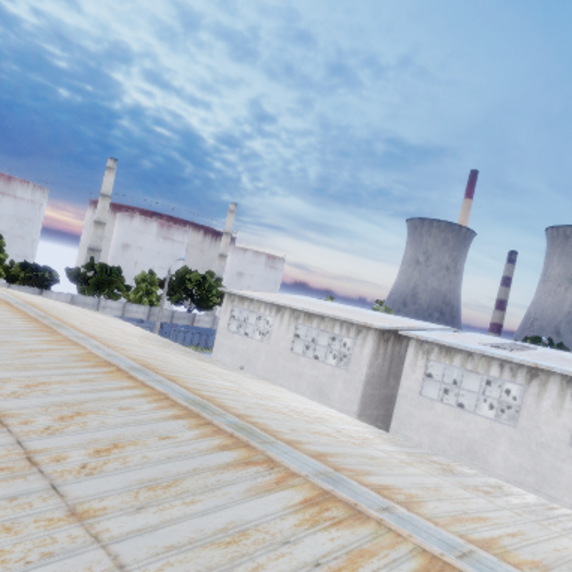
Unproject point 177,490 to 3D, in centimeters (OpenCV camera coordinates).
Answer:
(-151, 298, 701)

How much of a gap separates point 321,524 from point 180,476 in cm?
238

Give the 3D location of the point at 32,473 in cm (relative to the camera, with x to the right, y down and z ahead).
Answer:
(-351, 272, 725)

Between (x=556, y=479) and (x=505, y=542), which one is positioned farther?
(x=556, y=479)

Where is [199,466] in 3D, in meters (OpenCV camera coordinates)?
(-1.34, 2.96, 7.85)

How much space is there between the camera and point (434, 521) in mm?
6703

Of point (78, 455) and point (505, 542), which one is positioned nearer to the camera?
point (505, 542)

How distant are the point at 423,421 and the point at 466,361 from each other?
4073mm

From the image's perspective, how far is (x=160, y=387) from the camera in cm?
1218

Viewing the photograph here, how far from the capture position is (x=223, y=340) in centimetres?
3961

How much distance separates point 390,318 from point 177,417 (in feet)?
83.6

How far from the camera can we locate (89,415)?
9.79 m

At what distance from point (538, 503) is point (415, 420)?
48.6 feet

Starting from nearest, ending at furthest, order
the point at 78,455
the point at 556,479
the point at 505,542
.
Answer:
the point at 505,542
the point at 78,455
the point at 556,479

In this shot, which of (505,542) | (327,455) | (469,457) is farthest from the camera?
(469,457)

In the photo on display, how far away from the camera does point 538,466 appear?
63.2 feet

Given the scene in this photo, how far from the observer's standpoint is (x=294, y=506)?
22.0 ft

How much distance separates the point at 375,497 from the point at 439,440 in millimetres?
17925

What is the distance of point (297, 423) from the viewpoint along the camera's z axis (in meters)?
12.0

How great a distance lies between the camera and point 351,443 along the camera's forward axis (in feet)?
36.6

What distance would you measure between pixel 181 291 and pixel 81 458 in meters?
67.5

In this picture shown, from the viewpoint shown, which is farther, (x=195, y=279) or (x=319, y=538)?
(x=195, y=279)

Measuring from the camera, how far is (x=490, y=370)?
2188cm
